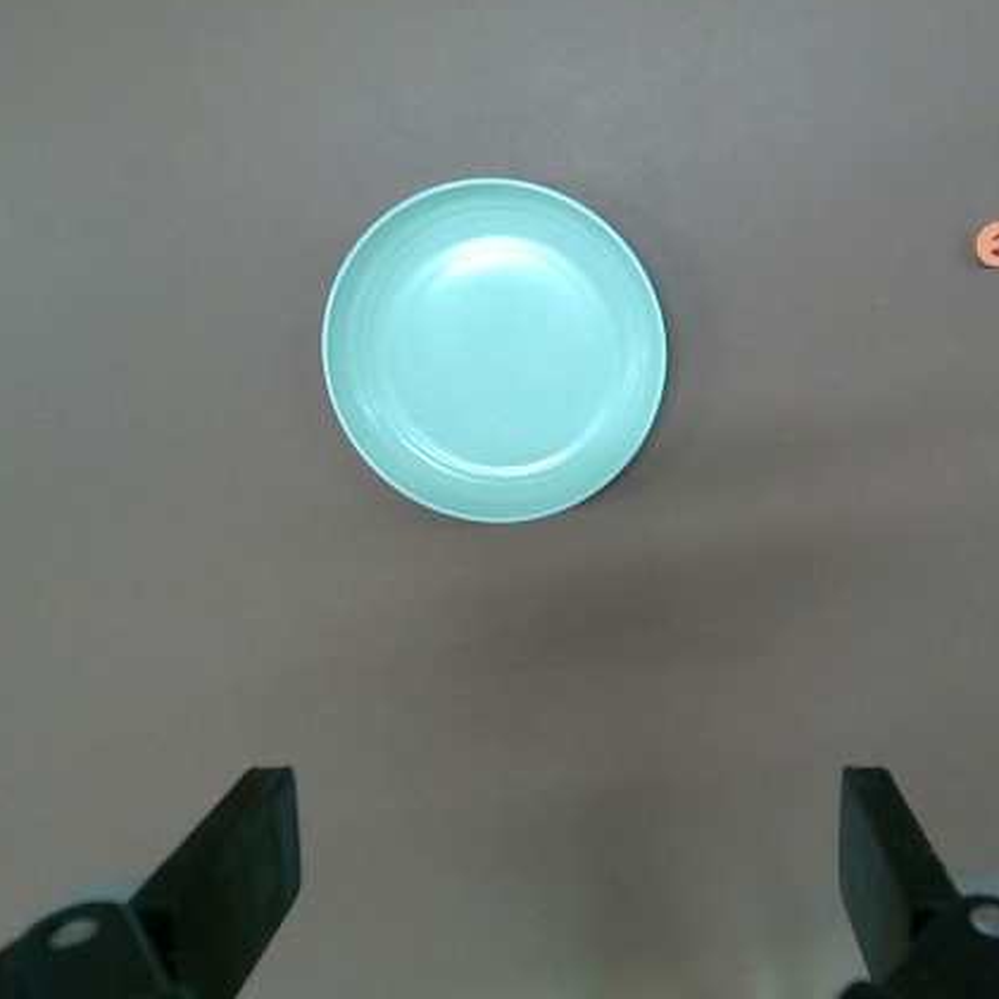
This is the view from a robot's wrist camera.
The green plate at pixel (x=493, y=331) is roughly 19.5 cm across.
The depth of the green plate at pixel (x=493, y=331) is 54.3 cm.
